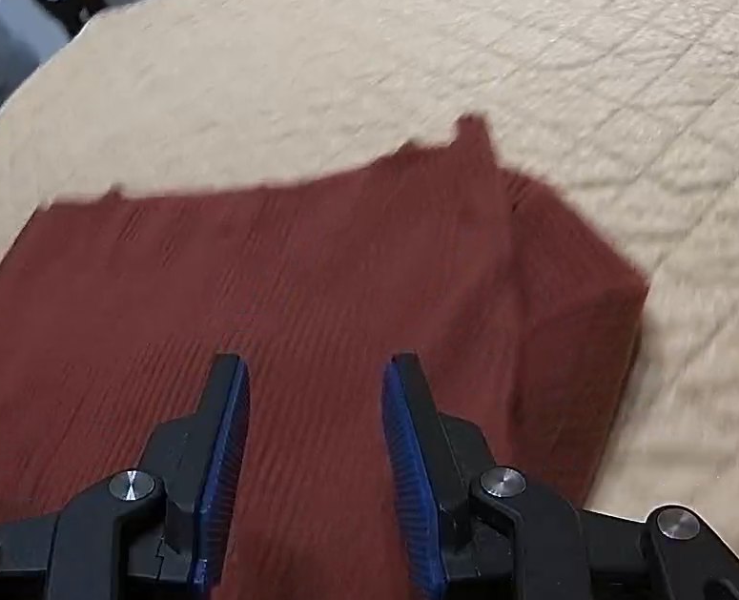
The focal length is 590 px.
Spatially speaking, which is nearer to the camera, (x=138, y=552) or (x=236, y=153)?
(x=138, y=552)

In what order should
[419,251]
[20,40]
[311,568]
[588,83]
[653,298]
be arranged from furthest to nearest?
[20,40] > [588,83] > [419,251] > [653,298] > [311,568]

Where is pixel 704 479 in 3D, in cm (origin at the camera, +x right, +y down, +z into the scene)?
(9.2, 5.1, 13.7)

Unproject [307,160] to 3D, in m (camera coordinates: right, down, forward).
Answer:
(-0.031, -0.069, 0.287)

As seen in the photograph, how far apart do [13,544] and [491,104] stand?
0.832ft

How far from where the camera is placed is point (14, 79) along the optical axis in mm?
749

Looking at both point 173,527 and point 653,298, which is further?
point 653,298

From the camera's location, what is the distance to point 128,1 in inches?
31.02

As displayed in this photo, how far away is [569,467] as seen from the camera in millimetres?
139

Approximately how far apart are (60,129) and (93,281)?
0.944 feet

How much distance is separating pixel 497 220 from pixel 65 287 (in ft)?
0.729

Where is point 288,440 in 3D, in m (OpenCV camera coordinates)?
(-0.024, 0.043, 0.176)

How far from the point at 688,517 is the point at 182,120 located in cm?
37.7

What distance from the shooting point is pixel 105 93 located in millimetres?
473

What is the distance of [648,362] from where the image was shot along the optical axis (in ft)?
0.537

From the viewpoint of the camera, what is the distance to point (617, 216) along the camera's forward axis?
0.648ft

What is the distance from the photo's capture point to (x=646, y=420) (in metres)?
0.154

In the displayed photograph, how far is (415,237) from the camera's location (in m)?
0.210

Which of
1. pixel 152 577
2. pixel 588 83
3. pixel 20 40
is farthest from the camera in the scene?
pixel 20 40

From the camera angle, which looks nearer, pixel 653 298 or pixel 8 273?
pixel 653 298

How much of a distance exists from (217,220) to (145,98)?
226mm

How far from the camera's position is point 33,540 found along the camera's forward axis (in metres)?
0.070

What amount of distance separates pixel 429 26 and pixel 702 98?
175 millimetres
